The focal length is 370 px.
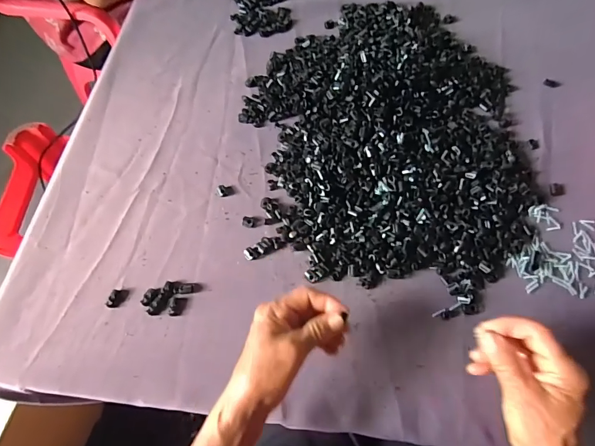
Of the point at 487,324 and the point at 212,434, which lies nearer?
the point at 212,434

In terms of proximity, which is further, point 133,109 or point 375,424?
point 133,109

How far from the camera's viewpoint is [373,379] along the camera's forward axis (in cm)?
39.4

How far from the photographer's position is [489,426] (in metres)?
0.370

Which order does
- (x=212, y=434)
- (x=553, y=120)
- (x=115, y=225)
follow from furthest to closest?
(x=553, y=120) → (x=115, y=225) → (x=212, y=434)

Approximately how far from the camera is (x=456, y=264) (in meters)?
0.434

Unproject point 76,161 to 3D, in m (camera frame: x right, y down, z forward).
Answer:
(-0.304, -0.085, 0.514)

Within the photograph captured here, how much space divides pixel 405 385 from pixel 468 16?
1.944 ft

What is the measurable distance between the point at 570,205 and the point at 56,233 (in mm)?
647

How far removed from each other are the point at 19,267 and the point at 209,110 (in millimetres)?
316

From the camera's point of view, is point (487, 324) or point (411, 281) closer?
point (487, 324)

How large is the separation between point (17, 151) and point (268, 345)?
2.920 ft

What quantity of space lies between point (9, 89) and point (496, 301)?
2.127m

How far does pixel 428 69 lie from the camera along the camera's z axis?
1.710 feet

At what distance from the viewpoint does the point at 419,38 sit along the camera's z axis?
21.81 inches

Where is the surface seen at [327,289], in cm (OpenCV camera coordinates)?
(3.4, 7.6, 43.0)

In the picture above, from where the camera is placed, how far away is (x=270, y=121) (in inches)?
21.05

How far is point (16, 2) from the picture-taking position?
73.7cm

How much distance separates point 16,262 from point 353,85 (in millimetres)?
486

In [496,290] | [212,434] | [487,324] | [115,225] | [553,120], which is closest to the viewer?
[212,434]

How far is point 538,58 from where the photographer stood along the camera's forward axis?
1.866ft

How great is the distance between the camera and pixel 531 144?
1.672 ft

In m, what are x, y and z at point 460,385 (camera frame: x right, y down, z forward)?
(0.169, 0.167, 0.386)
